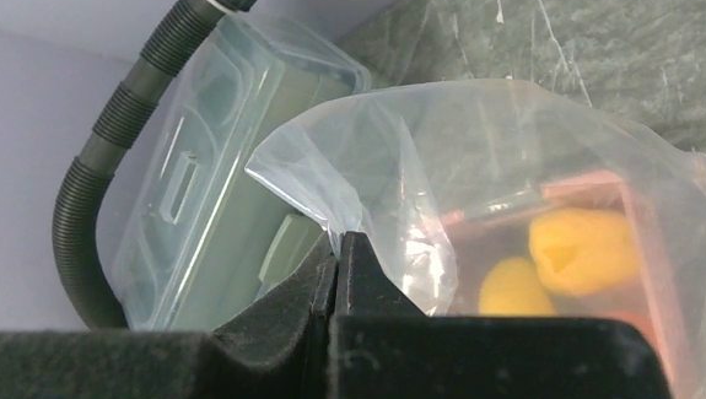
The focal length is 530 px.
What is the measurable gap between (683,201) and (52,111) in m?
0.756

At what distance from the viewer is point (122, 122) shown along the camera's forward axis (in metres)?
0.573

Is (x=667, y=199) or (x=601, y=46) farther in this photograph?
(x=601, y=46)

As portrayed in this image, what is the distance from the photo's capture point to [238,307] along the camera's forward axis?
0.653 m

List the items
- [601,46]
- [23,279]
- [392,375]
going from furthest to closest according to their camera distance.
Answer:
1. [23,279]
2. [601,46]
3. [392,375]

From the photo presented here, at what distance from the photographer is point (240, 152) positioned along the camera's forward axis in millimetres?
531

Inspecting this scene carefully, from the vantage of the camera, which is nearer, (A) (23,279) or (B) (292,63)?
(B) (292,63)

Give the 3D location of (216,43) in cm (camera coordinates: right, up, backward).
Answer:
(-14.7, 16.8, -57.0)

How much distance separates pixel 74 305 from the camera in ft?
2.127

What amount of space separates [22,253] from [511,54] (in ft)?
2.078

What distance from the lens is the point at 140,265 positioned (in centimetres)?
63.4

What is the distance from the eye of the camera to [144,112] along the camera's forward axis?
22.81 inches

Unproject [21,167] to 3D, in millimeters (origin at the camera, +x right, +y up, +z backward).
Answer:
(-430, 42, -695)

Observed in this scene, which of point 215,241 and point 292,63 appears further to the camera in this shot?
point 215,241

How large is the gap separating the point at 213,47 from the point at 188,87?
62mm

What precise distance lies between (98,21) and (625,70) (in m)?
0.645

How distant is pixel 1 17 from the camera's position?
0.688 m

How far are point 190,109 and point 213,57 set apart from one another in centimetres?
6.8

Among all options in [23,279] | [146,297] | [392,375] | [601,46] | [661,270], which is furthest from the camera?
[23,279]

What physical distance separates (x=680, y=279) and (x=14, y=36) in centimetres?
82.9

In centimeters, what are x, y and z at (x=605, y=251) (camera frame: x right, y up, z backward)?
(19.6, -4.0, -41.0)

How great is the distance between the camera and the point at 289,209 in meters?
0.587

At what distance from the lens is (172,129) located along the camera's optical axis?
2.064 feet
